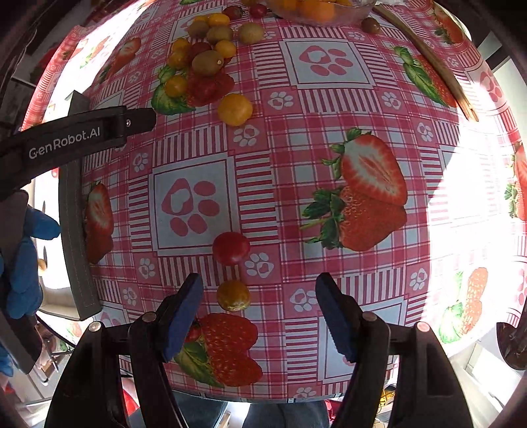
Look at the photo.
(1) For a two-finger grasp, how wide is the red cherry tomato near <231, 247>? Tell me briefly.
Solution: I'd say 2.4 cm.
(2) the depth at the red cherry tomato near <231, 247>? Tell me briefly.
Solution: Somewhere near 12.6 cm.
